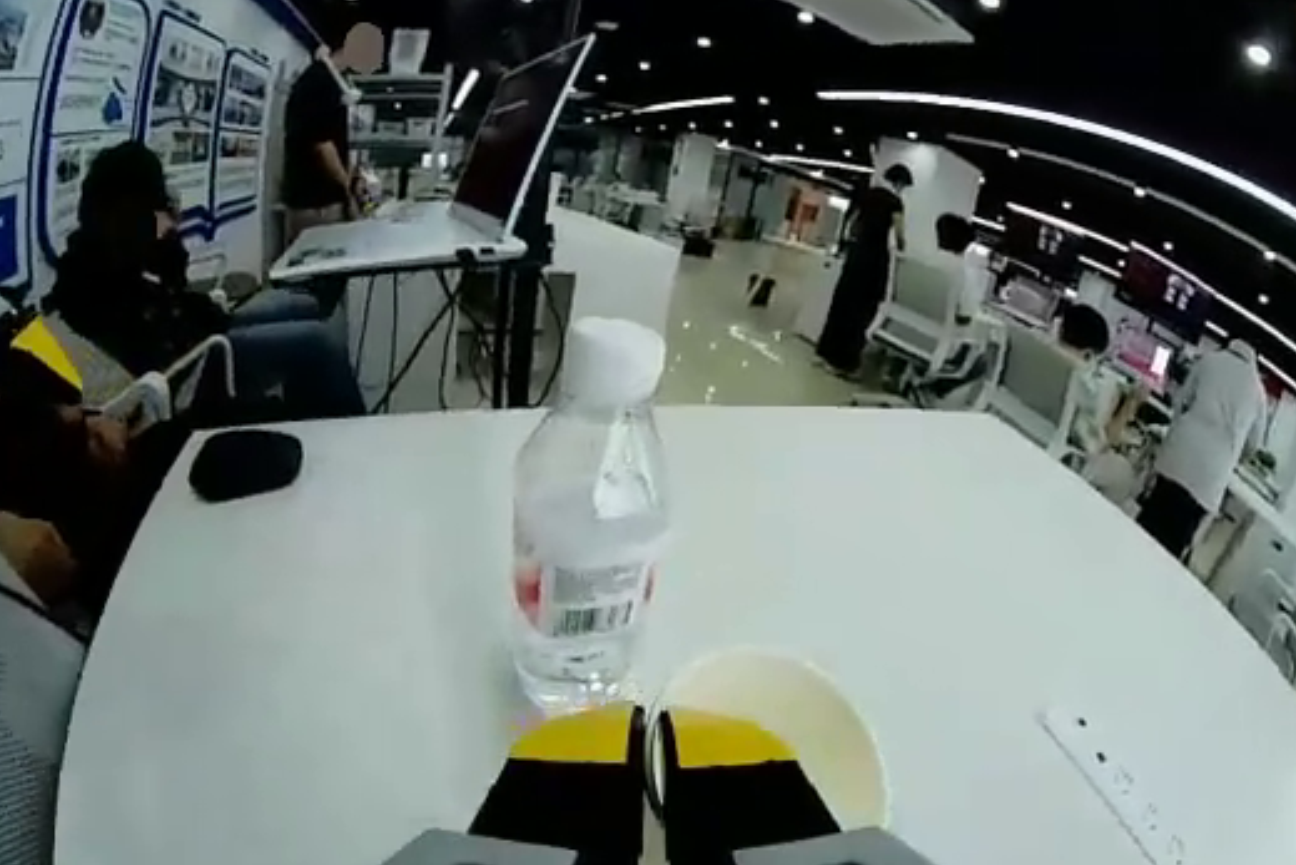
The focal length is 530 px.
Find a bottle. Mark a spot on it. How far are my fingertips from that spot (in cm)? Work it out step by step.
Where the fingertips would meet: at (695, 695), depth ≈ 12.8 cm
Bottle: at (586, 472), depth ≈ 17.6 cm
Forward = object depth - fingertip depth = 17.6 - 12.8 = 4.8 cm
Right of the fingertips ≈ -3.3 cm
Down from the fingertips ≈ -5.8 cm
Distance = √(forward² + right² + down²) = √(4.8² + (-3.3)² + (-5.8)²) = 8.2 cm
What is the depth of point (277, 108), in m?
2.56
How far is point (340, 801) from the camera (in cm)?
16.4
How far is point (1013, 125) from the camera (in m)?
3.40
